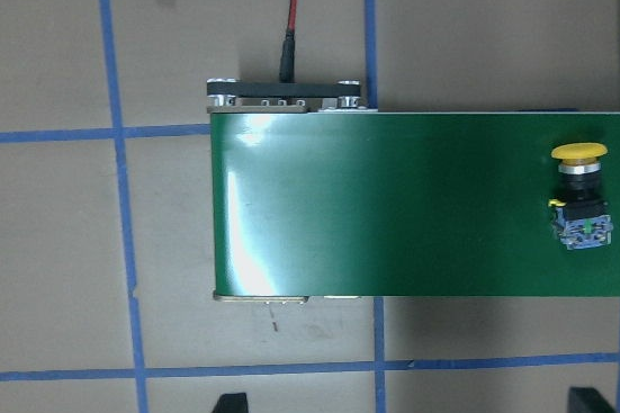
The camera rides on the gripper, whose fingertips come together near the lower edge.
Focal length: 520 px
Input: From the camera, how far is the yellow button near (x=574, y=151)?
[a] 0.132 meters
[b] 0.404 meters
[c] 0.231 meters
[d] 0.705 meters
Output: [b]
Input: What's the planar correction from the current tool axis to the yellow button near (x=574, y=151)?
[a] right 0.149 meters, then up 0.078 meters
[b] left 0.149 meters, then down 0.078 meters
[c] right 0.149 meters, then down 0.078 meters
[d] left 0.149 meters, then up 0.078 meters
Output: [a]
